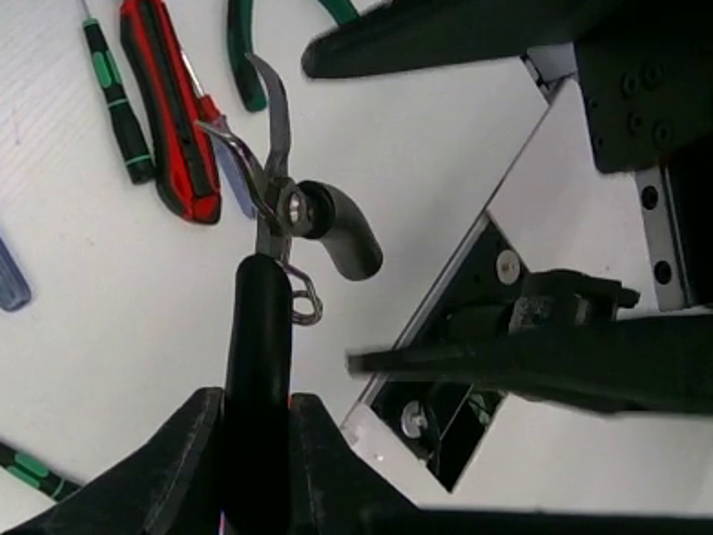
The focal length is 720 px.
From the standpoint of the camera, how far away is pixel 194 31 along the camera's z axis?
0.458m

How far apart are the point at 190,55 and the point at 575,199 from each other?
404mm

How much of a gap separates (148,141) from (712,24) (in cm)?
33.8

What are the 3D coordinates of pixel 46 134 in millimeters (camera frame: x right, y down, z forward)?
(-175, -76, 393)

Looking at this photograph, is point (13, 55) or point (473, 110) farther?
point (473, 110)

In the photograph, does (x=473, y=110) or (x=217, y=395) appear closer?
(x=217, y=395)

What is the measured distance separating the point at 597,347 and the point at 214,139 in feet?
1.143

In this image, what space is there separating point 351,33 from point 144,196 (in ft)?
0.985

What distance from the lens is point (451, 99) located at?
60.5 centimetres

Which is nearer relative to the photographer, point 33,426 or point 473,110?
point 33,426

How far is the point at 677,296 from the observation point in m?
0.184

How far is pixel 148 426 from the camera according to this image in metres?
0.420

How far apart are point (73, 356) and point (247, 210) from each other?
14.7 cm

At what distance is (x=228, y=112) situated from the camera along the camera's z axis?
0.471 metres

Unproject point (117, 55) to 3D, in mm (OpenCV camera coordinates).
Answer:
(-143, -127, 424)

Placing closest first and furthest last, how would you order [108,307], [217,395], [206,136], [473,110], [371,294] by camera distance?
[217,395], [108,307], [206,136], [371,294], [473,110]

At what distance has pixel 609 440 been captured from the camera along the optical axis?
0.725 metres

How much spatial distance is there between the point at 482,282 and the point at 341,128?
0.179 m

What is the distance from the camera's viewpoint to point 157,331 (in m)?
0.429

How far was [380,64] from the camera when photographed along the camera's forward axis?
167 millimetres

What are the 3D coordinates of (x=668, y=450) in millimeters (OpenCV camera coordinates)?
(336, 198, 793)

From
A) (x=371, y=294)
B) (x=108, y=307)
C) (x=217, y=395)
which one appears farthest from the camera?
(x=371, y=294)

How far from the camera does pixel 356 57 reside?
161 mm
